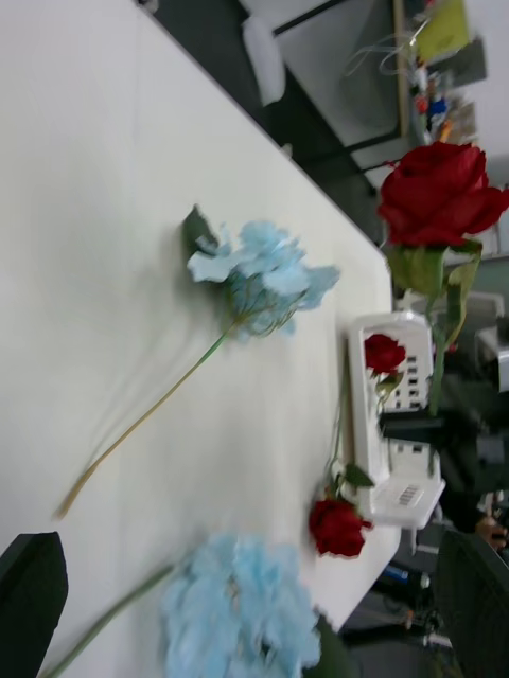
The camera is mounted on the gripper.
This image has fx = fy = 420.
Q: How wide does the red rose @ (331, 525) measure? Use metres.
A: 0.071 m
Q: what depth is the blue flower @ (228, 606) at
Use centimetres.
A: 33.1 cm
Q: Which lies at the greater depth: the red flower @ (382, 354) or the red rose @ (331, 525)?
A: the red flower
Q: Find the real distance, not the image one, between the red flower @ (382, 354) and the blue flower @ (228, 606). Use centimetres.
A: 54.5 cm
